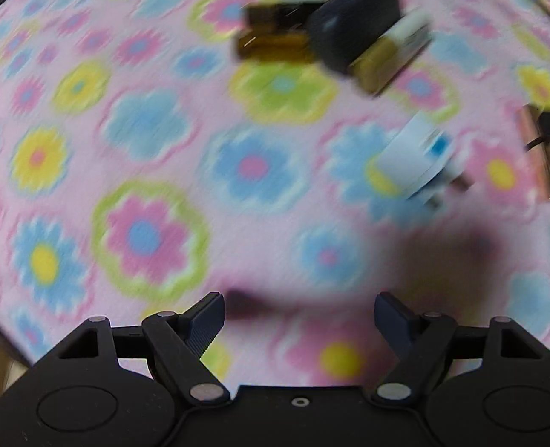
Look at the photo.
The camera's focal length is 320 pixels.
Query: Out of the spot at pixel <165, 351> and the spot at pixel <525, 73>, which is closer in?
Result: The spot at pixel <165, 351>
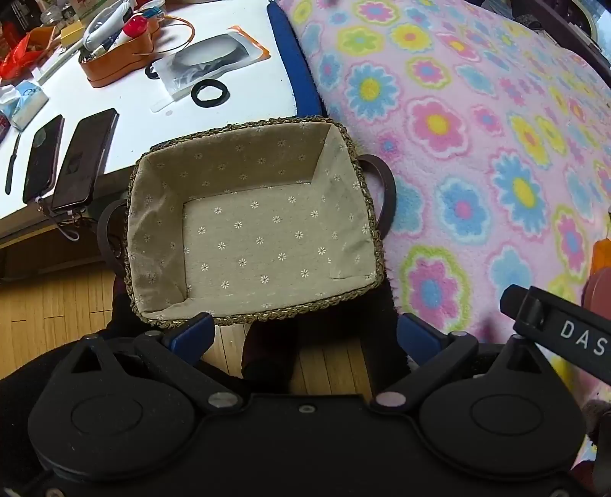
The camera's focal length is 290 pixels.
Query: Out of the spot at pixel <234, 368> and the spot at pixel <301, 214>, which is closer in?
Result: The spot at pixel <301, 214>
